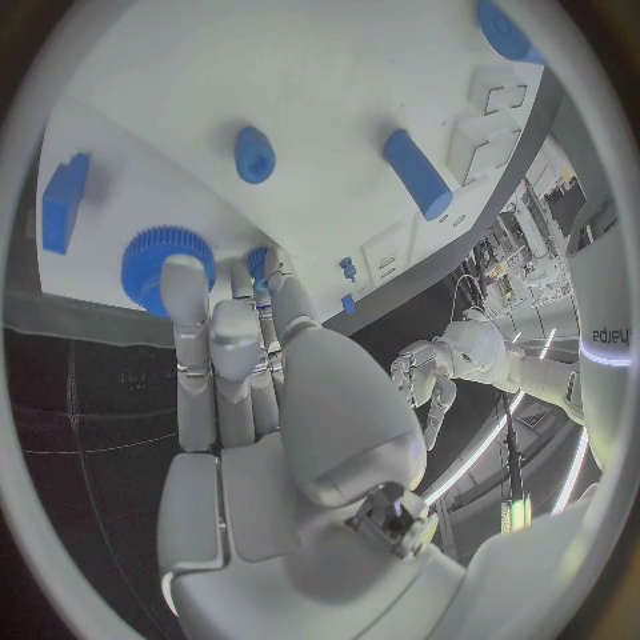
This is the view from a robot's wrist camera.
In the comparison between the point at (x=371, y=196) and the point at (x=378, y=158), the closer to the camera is the point at (x=378, y=158).
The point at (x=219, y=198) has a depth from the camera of 7.6 cm.
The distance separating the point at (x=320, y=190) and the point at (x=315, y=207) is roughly 1.3 cm.
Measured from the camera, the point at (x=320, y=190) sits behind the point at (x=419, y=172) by 2.6 cm.
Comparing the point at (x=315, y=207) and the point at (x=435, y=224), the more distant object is the point at (x=435, y=224).
